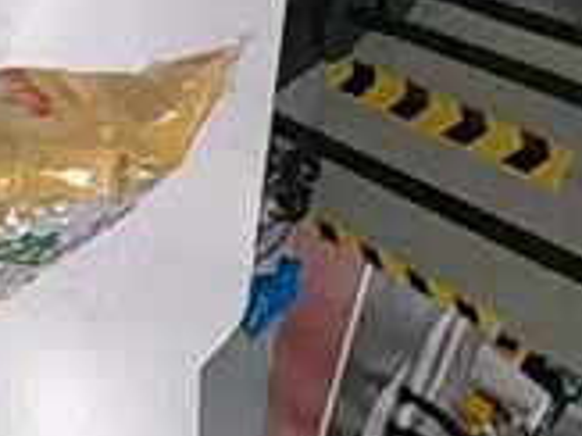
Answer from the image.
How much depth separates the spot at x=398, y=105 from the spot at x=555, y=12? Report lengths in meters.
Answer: about 2.67 m
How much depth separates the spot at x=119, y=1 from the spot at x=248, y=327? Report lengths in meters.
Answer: about 2.47 m
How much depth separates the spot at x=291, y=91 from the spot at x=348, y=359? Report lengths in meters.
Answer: about 2.27 m
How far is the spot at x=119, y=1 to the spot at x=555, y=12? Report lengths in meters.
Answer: about 5.18 m
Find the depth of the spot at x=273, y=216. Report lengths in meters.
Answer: about 2.64 m
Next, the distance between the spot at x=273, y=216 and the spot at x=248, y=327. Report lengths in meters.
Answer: about 0.50 m
